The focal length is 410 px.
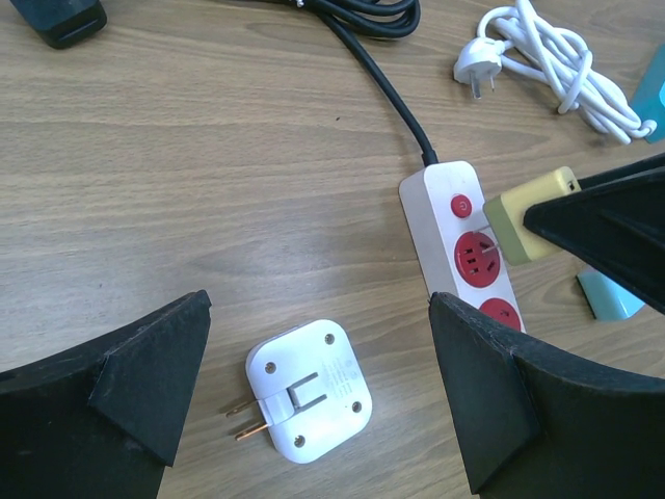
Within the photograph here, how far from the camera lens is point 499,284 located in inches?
10.38

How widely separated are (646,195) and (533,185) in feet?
0.165

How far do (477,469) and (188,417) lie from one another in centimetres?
14.8

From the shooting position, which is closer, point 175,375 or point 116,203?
point 175,375

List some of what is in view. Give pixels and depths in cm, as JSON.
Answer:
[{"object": "strip", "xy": [443, 187], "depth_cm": 26.0}, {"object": "plug", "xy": [507, 221], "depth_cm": 22.2}, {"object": "white adapter", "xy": [309, 390], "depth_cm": 21.2}]

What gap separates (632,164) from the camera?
0.200m

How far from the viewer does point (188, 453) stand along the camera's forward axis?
0.197 m

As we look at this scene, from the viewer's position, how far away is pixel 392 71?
0.301 m

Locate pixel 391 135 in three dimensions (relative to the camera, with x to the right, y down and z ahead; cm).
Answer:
(4.0, -8.5, 28.8)

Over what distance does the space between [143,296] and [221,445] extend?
0.084 meters

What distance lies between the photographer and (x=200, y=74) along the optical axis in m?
0.238

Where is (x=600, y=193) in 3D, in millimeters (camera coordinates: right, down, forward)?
(119, -28, 181)

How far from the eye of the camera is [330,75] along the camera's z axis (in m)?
0.277

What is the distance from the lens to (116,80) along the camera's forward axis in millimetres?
218

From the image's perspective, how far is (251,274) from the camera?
22.7 cm

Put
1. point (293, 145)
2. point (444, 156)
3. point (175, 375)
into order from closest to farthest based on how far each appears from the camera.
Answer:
1. point (175, 375)
2. point (293, 145)
3. point (444, 156)

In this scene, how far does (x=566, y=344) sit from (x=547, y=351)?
27.3 cm

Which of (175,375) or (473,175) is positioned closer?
(175,375)
